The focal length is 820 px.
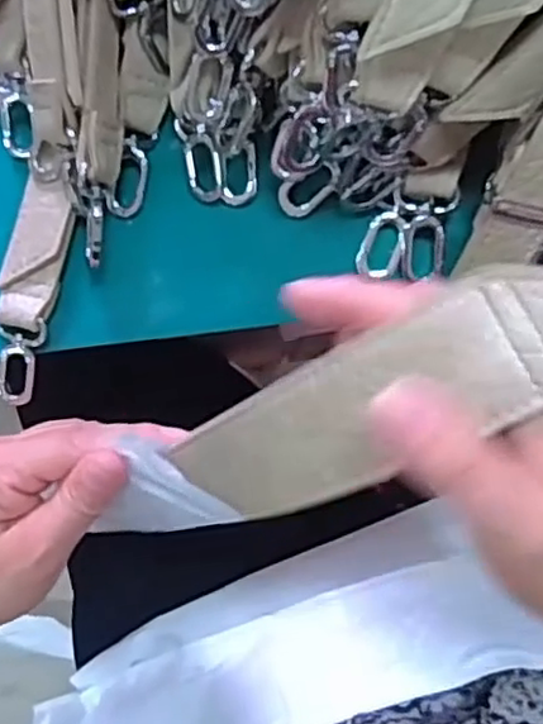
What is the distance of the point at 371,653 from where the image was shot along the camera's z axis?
0.395 m

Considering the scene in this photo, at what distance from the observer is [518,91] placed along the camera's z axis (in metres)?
0.292

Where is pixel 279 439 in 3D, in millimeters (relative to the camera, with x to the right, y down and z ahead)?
(2, 25, 270)

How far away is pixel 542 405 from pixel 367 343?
4.9 centimetres

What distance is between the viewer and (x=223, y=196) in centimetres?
35.0

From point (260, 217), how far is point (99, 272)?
0.074 metres

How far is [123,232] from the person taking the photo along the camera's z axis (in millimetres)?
355

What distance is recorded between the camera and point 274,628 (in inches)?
16.22

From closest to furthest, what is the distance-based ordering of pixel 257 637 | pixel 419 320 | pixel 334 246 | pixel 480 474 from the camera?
pixel 480 474, pixel 419 320, pixel 334 246, pixel 257 637

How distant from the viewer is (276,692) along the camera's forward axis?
40.4 cm

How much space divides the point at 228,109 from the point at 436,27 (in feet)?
0.317

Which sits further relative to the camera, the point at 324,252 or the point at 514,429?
the point at 324,252

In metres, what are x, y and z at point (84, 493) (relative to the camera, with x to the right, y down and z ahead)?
(-0.072, 0.050, 0.305)

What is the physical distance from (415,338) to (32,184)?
19.4 cm

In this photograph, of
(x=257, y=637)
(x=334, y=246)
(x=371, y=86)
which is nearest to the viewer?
(x=371, y=86)

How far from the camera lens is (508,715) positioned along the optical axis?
0.886 ft

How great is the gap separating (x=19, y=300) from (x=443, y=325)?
0.627 ft

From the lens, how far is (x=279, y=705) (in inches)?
15.87

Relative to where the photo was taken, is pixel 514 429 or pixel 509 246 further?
pixel 509 246

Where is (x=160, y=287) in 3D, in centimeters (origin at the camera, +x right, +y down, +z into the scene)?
(-5.0, -3.3, 35.7)

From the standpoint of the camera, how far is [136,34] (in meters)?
0.332

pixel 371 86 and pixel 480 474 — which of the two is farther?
pixel 371 86
